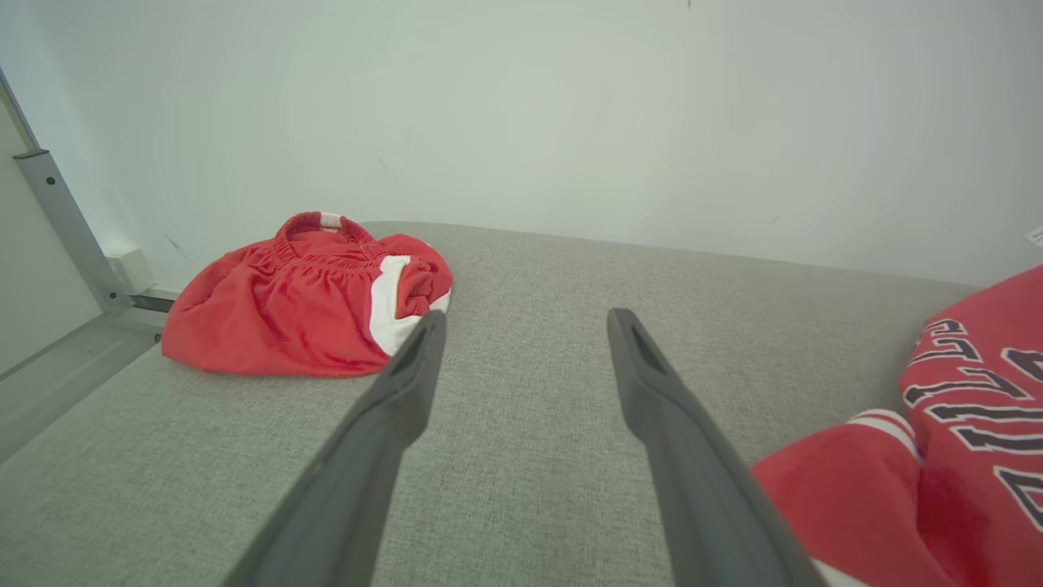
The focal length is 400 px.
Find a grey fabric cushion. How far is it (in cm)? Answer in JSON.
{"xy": [143, 490], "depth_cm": 18.4}
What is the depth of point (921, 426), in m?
0.179
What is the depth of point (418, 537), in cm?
17.1
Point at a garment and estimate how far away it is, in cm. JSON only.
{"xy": [305, 306], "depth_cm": 25.9}
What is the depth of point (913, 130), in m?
0.466
